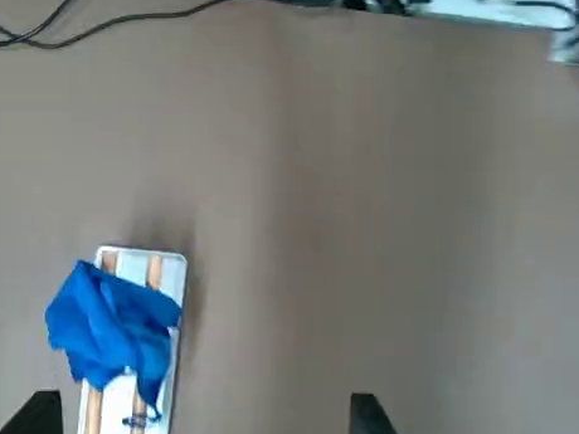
- How far forward until the jaws are level with the rag seen at (108, 325)?
- Roughly 24.5 cm.
- Is the rag seen at (108, 325) sitting left or right of the fingertips?
- Left.
